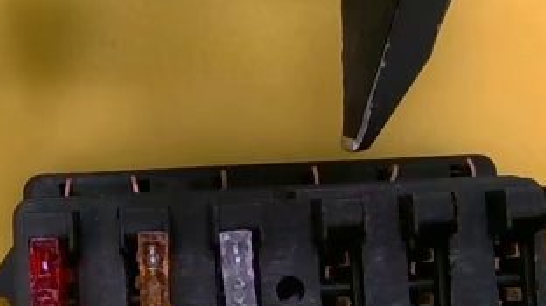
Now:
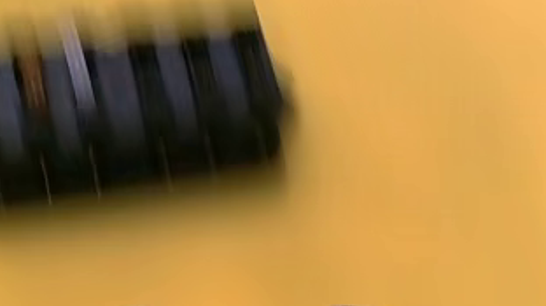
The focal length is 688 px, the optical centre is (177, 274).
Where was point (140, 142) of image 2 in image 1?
out of view
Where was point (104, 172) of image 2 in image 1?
out of view
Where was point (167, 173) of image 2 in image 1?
out of view
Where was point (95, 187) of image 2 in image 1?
out of view
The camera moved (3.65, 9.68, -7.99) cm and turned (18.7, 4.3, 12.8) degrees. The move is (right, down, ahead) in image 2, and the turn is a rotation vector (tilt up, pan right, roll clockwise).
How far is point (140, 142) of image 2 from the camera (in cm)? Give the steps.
Match in image 1: out of view, so can't triangulate
Estimated depth ≈ 19.6 cm
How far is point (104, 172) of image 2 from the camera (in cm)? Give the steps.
Match in image 1: out of view, so can't triangulate
Estimated depth ≈ 19.6 cm
